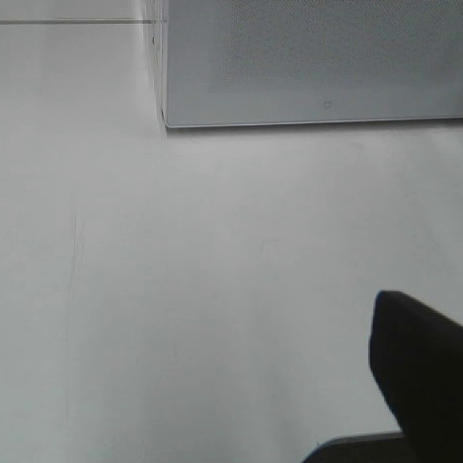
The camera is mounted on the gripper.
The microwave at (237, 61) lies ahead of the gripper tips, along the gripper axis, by 39 cm.
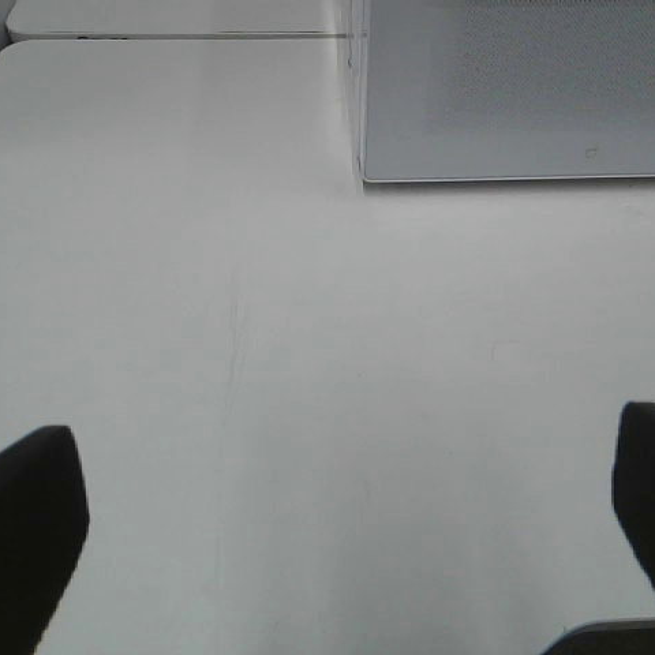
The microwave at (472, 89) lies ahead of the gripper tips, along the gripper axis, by 38 cm.
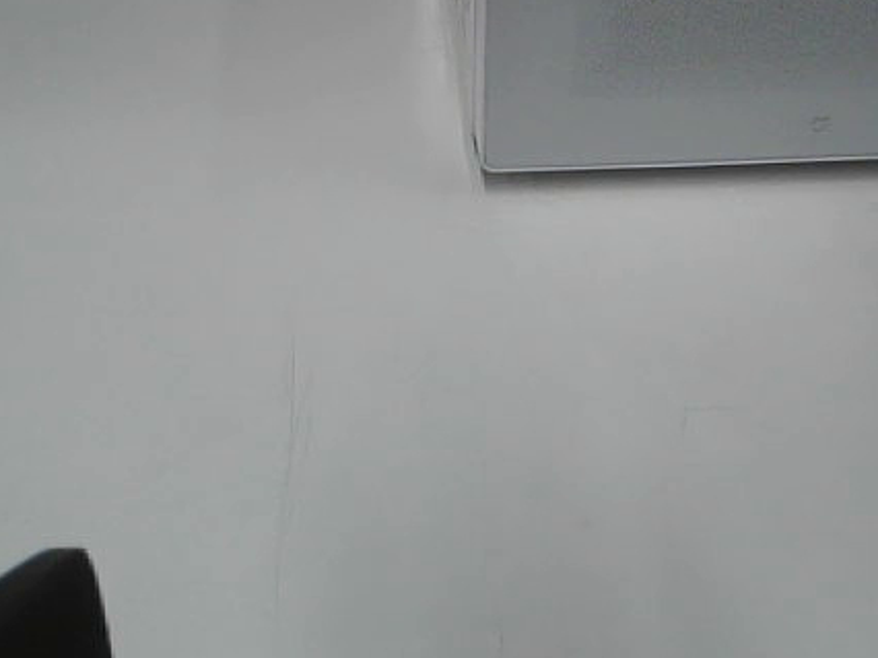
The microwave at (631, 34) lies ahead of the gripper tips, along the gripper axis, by 39 cm.
